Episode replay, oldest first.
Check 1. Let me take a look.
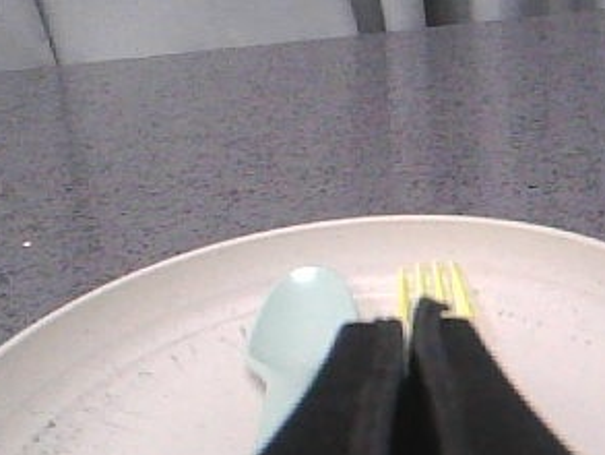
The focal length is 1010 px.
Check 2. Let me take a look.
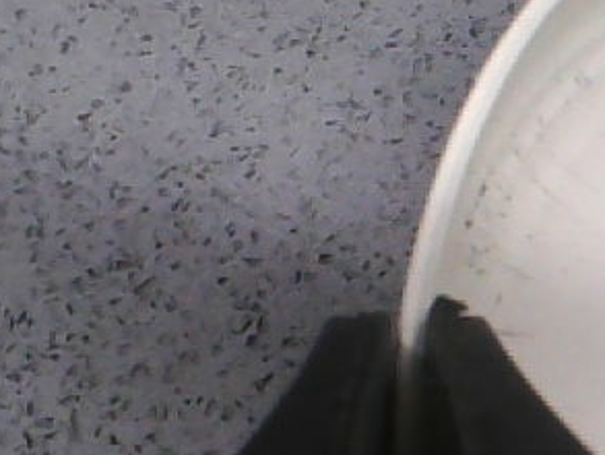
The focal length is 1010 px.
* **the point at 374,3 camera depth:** 224 mm
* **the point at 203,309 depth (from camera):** 201 mm
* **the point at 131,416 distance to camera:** 195 mm
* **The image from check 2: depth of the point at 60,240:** 204 mm
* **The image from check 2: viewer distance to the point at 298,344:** 200 mm
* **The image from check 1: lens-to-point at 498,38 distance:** 594 mm
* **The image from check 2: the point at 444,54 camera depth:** 221 mm
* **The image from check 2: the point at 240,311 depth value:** 201 mm
